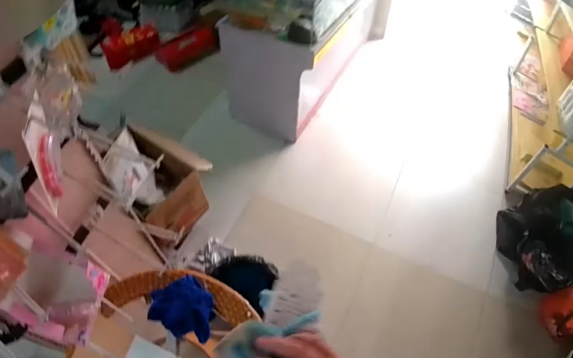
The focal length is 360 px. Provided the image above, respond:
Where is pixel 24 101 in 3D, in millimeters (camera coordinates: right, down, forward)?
(-390, -127, 431)

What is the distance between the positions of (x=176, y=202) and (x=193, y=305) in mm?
400

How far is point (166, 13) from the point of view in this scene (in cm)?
222.8

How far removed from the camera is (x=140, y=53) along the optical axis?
2152 millimetres

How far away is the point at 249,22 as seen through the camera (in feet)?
4.47

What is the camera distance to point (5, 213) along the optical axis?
448 millimetres

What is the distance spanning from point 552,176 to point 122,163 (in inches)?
78.33

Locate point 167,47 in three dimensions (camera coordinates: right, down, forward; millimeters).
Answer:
(-777, -879, 2185)

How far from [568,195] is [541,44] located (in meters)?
1.00

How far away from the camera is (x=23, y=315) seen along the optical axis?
574 mm

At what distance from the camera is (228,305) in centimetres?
82.5

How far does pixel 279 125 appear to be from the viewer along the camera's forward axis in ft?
5.58

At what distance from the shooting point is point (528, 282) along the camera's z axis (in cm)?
136.2

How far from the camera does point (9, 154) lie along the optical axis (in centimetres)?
37.5

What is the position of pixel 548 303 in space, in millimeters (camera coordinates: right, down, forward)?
(1197, 532, 1259)
